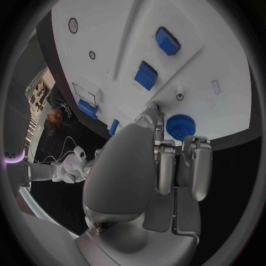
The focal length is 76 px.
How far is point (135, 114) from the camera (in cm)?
16.9
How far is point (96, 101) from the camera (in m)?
0.164
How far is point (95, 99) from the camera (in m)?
0.158
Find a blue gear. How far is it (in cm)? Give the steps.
Position in the image: (178, 127)
Edge pixels: (181, 114), (181, 140)
Size in pixels = 140 - 114 = 26 px
True size ≈ 4.6 cm
Distance from the camera = focal length * true size / size in pixels = 76 * 4.6 / 26 = 13.4 cm
